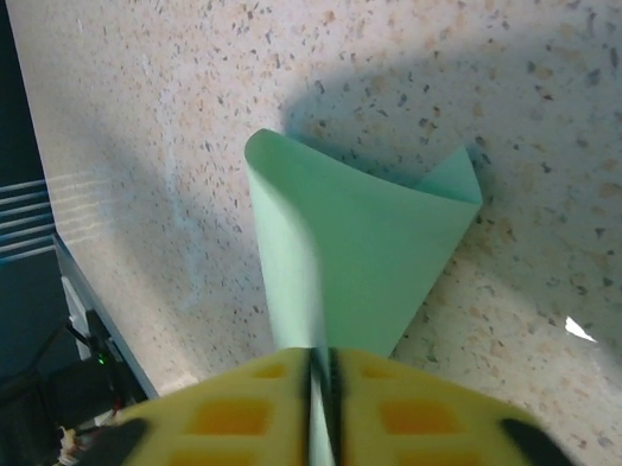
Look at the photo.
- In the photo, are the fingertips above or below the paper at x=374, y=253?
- below
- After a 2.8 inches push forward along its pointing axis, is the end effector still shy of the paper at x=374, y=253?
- no
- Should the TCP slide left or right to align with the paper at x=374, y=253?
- right
